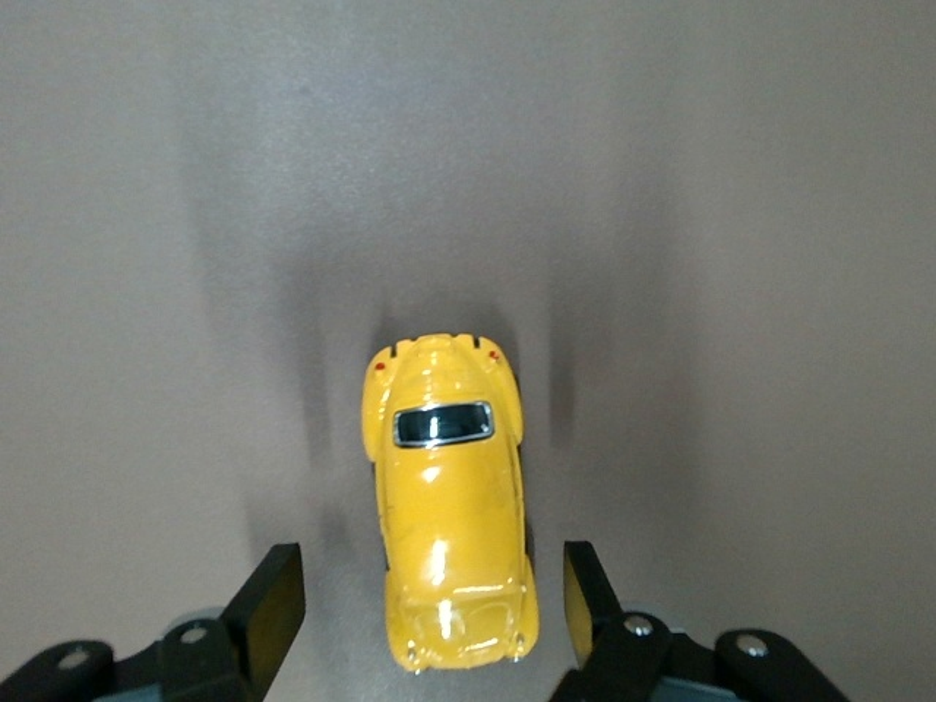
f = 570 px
Query: lateral/vertical alignment correction for the car at (446, 519)
Reply in plain English.
Result: The offset is 0.2 inches right and 0.7 inches up.
Query: i need the depth for the car at (446, 519)
Reply in plain English.
Result: The camera is 5.9 inches from the car at (446, 519).
